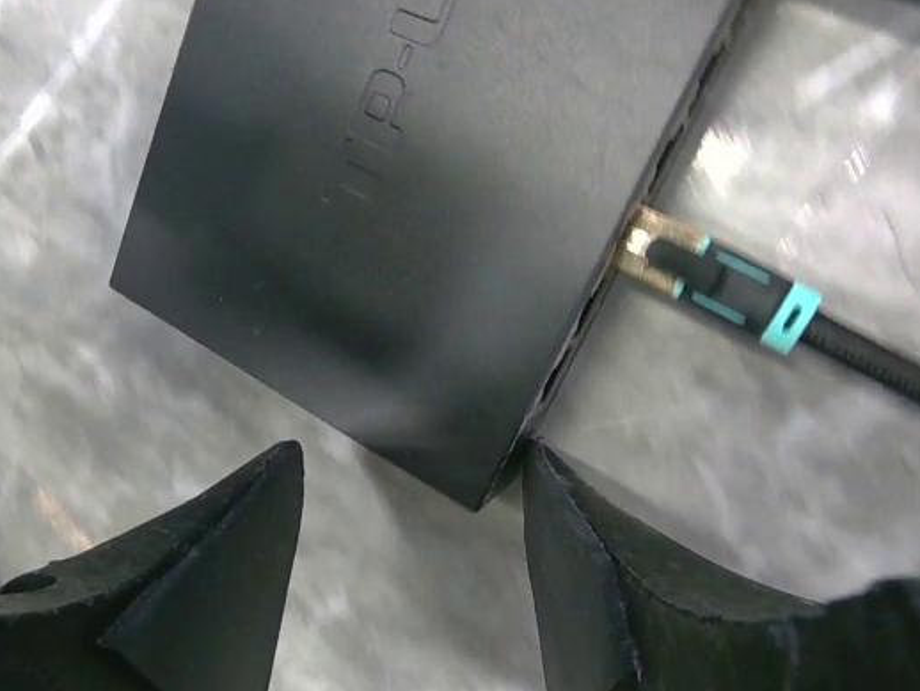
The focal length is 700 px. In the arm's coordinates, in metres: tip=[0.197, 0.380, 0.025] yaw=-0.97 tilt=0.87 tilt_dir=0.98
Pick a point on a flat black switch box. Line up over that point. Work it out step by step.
Flat black switch box: at (404, 203)
Spot straight below the gripper: (409, 463)
Error right in the picture ≈ 0.005 m
Error up in the picture ≈ 0.052 m
Picture right, in the arm's axes = (cos(yaw), sin(yaw)) = (cos(-0.97), sin(-0.97)) = (0.565, -0.825)
Picture up, in the arm's axes = (-sin(yaw), cos(yaw)) = (0.825, 0.565)
Move = error right · picture right + error up · picture up = 0.005 · (0.565, -0.825) + 0.052 · (0.825, 0.565) = (0.046, 0.025) m
New position = tip + move = (0.197, 0.380) + (0.046, 0.025) = (0.243, 0.405) m
Distance to move = √(0.046² + 0.025²) = 0.052 m
Lined up before the move (within 0.02 m)? 0.052 ≥ 0.02, so no
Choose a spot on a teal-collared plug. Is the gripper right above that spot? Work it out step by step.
Teal-collared plug: at (707, 283)
Spot straight below the gripper: (409, 463)
Error right in the picture ≈ 0.058 m
Error up in the picture ≈ 0.037 m
Picture right, in the arm's axes = (cos(yaw), sin(yaw)) = (cos(-0.97), sin(-0.97)) = (0.565, -0.825)
Picture up, in the arm's axes = (-sin(yaw), cos(yaw)) = (0.825, 0.565)
Move = error right · picture right + error up · picture up = 0.058 · (0.565, -0.825) + 0.037 · (0.825, 0.565) = (0.063, -0.027) m
New position = tip + move = (0.197, 0.380) + (0.063, -0.027) = (0.260, 0.353) m
Distance to move = √(0.063² + (-0.027)²) = 0.069 m
Lined up (within 0.02 m)? 0.069 ≥ 0.02, so no
